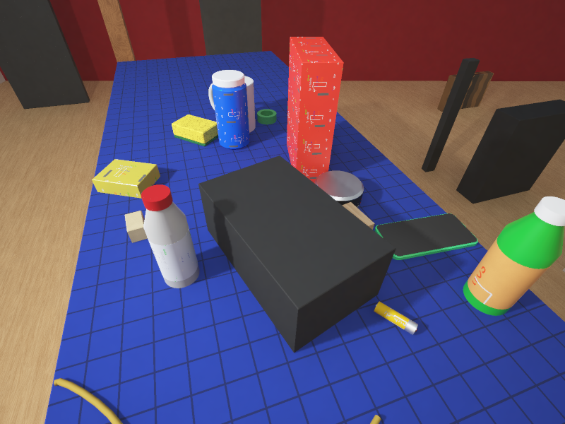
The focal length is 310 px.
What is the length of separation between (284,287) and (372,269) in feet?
0.34

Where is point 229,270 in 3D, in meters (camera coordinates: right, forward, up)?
(-0.074, 0.431, -0.082)

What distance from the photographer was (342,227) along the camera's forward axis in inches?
14.40

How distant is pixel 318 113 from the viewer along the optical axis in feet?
1.62

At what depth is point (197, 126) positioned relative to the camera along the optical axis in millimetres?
677

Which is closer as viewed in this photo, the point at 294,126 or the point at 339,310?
the point at 339,310

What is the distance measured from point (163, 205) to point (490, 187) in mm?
2140

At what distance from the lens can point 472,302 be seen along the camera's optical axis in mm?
394

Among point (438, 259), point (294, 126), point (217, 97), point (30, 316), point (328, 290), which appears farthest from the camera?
point (30, 316)

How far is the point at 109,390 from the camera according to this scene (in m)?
0.32

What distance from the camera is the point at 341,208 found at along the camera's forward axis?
39.2 cm

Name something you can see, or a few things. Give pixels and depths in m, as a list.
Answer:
- bottle (518, 258): 0.326 m
- box (126, 178): 0.540 m
- jar (231, 109): 0.606 m

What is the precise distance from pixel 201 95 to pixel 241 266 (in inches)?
26.54

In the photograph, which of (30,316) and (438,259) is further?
(30,316)

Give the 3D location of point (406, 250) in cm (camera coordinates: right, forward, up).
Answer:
(18.3, 45.3, -5.7)

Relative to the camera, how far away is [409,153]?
7.985ft

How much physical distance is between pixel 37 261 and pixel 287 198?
1741mm

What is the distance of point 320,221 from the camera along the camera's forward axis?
373 millimetres
